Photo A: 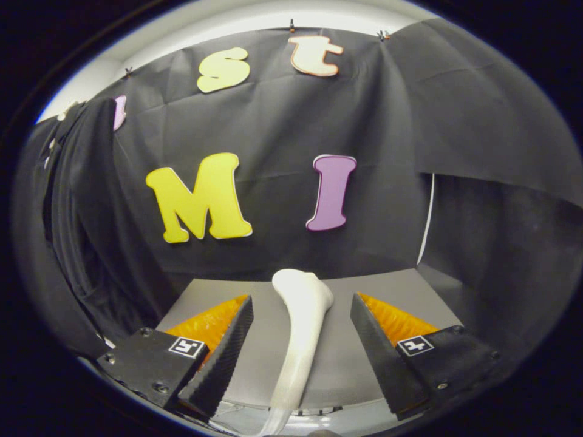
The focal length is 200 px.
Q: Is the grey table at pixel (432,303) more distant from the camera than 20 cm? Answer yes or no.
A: yes
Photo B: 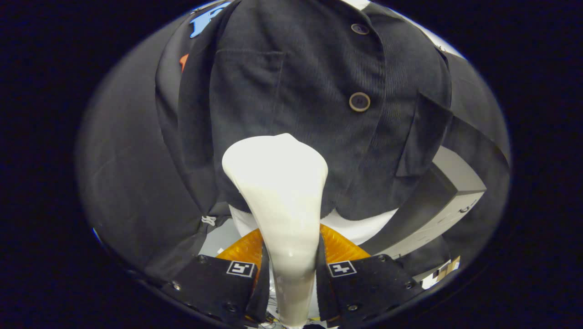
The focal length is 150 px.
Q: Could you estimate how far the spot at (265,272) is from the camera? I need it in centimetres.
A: 6.7 cm
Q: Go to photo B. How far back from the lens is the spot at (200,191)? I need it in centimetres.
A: 88.2 cm
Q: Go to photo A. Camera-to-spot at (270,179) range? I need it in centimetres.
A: 59.6 cm
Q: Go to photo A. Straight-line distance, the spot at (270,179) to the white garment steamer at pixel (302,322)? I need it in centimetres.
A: 47.5 cm
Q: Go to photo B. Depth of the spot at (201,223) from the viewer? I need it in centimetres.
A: 100.1 cm
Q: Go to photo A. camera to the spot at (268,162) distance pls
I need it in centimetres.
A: 57.9 cm
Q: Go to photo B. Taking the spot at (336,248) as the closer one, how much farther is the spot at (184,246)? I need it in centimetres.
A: 67.4 cm
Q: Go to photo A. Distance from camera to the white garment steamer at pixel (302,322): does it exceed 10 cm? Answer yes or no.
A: yes
